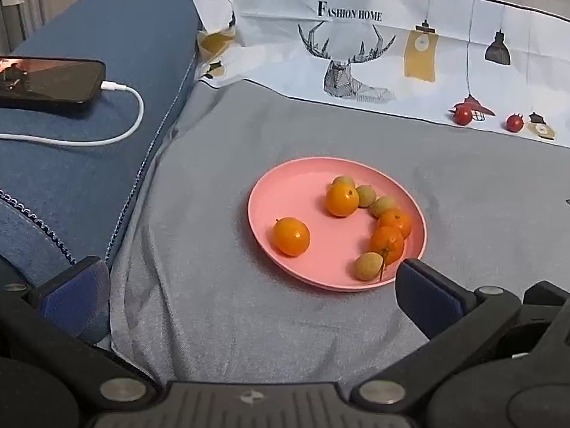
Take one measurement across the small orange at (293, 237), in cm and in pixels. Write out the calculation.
Physical size ≈ 4.0 cm
Edge pixels: (273, 228), (308, 245)
Apparent size = sqrt((308 - 273)^2 + (245 - 228)^2) = 39 px
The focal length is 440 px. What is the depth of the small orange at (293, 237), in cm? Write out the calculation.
Depth = focal length * physical size / apparent size = 440 * 4.0 / 39 = 45.1 cm
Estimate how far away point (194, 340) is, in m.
0.362
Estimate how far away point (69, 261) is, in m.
0.309
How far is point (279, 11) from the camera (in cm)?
79.1
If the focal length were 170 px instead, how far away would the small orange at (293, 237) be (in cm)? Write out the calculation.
Depth = focal length * physical size / apparent size = 170 * 4.0 / 39 = 17.4 cm
